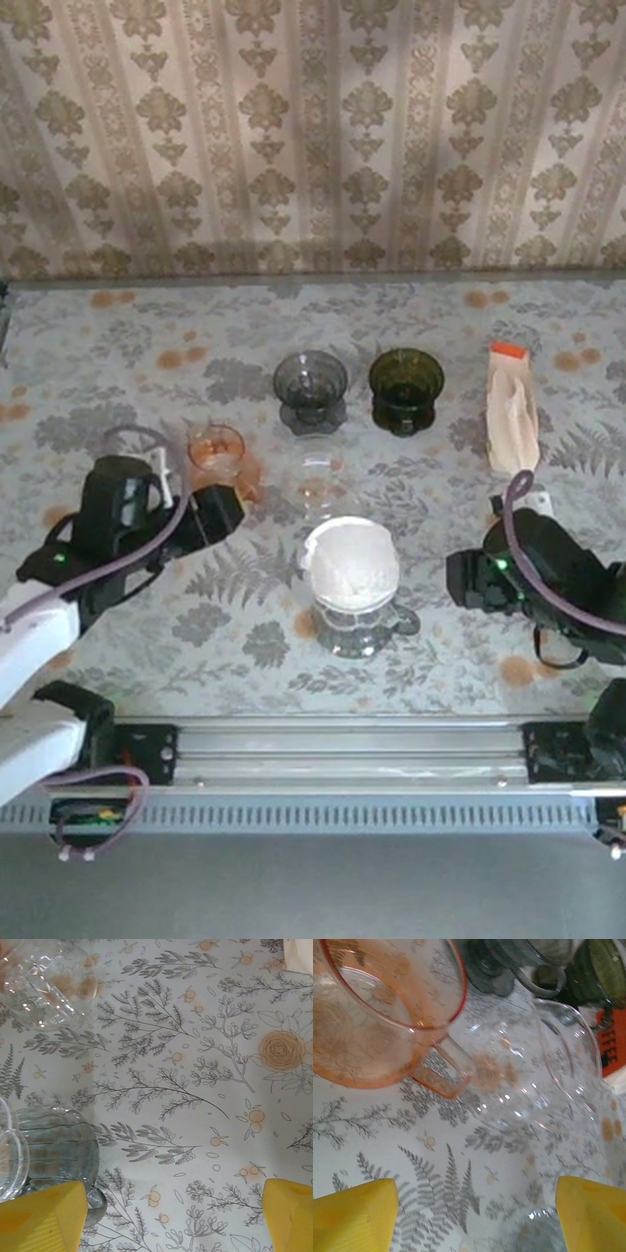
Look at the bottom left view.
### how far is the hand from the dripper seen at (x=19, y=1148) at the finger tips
4.5 inches

